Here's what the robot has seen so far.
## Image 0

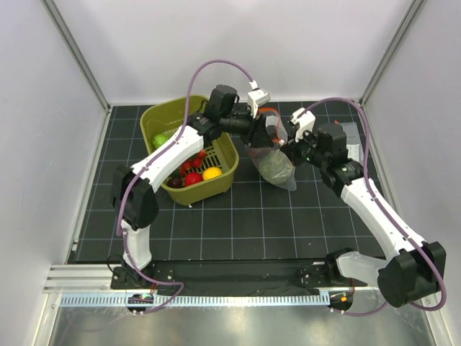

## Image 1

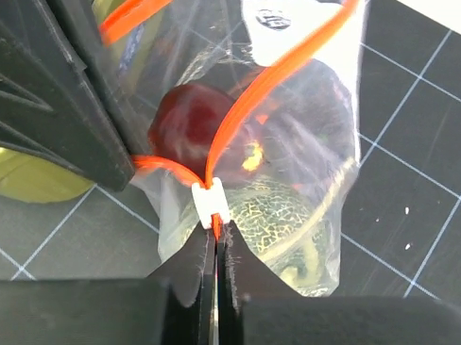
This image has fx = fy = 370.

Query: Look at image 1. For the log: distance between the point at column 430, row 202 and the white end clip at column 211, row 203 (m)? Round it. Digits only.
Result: 0.34
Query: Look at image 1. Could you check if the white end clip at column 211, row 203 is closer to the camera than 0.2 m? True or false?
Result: True.
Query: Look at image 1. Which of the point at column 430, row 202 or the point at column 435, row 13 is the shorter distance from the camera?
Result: point at column 430, row 202
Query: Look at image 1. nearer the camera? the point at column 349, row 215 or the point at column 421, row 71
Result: point at column 349, row 215
